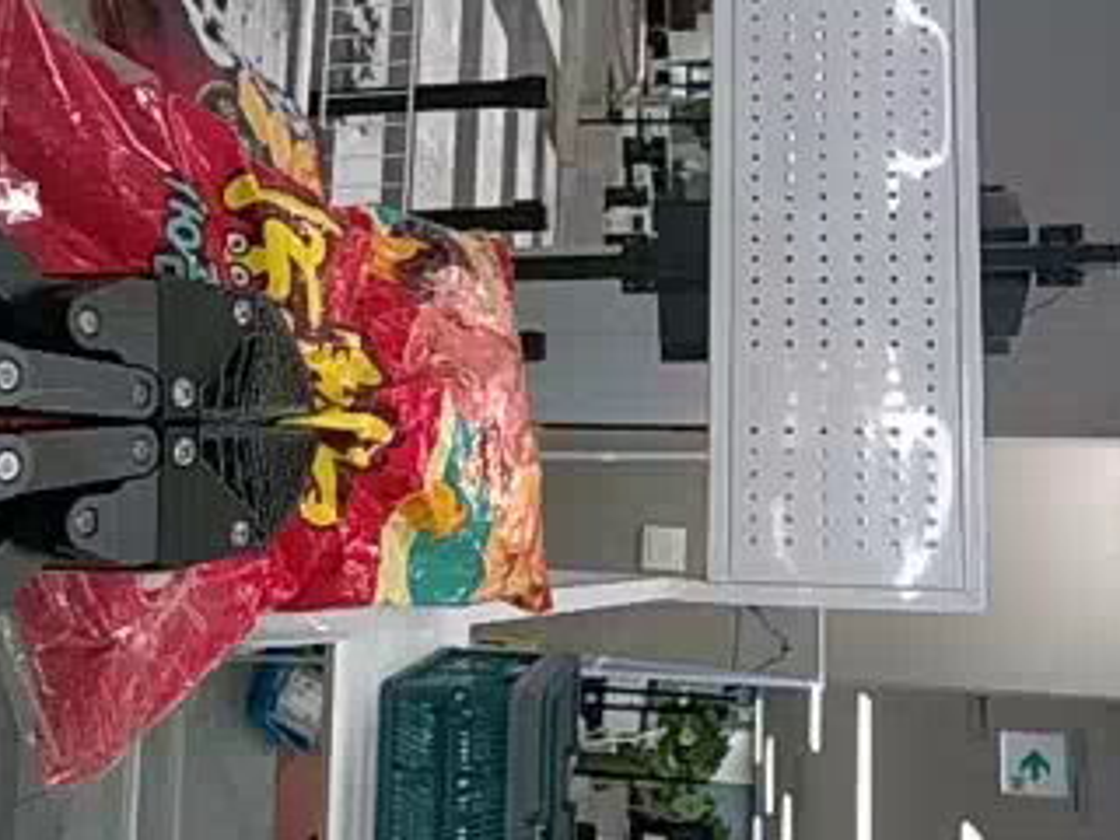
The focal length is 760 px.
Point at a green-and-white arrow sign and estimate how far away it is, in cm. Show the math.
Position in the image: (1037, 768)
Edge pixels: (1002, 764), (1069, 764)
Span in pixels = 1069 - 1002 = 67 px
Actual span ~ 23.2 cm
Depth = focal length * actual span / span in pixels = 760 * 23.2 / 67 = 263.2 cm
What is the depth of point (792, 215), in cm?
58.1
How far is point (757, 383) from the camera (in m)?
0.56
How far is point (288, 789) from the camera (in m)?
2.38
